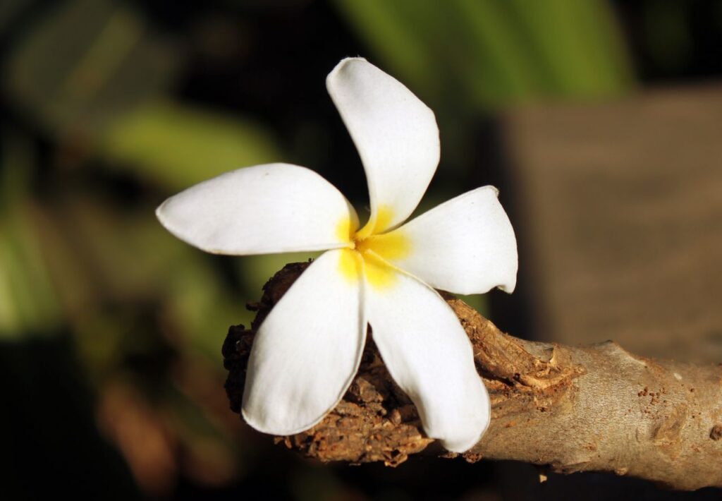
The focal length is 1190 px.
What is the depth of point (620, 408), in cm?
23.8
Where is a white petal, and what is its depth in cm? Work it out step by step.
Pixel: (261, 212)
Edge pixels: (156, 212), (354, 211)
Apparent span = sqrt((354 - 156)^2 + (212 - 211)^2) = 198 px
Real span ≈ 3.4 cm
Depth = focal length * real span / apparent span = 1190 * 3.4 / 198 = 20.4 cm
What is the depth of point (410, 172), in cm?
22.3
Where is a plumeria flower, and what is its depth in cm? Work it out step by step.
Pixel: (362, 266)
Edge pixels: (327, 78), (448, 448)
Apparent span = sqrt((448 - 327)^2 + (448 - 78)^2) = 389 px
Real span ≈ 6.9 cm
Depth = focal length * real span / apparent span = 1190 * 6.9 / 389 = 21.1 cm
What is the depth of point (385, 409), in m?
0.219
